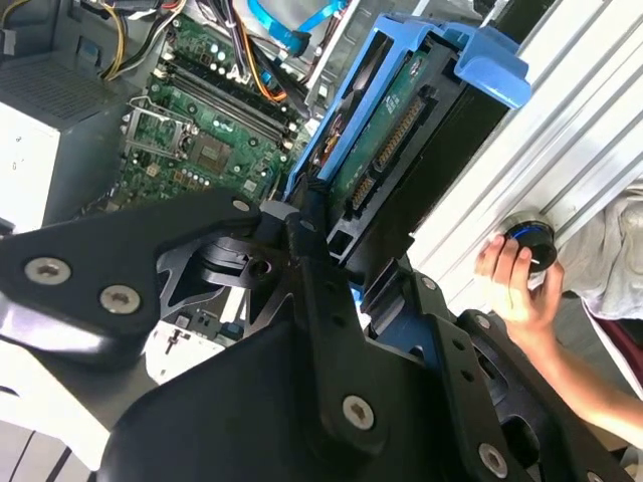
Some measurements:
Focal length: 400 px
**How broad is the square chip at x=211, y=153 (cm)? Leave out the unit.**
4.1

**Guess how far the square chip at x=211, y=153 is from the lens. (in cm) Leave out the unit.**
46.2

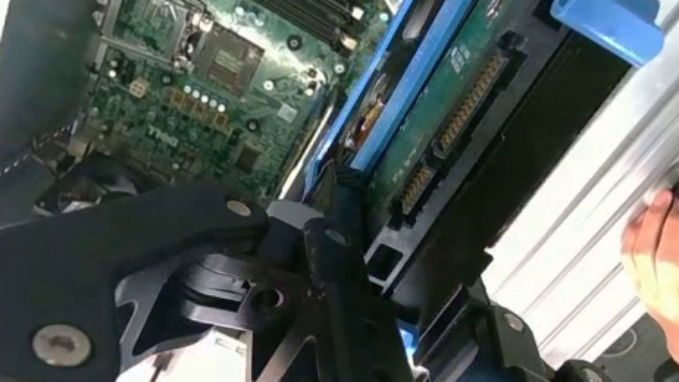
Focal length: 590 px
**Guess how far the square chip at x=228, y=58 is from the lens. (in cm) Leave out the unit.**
44.1

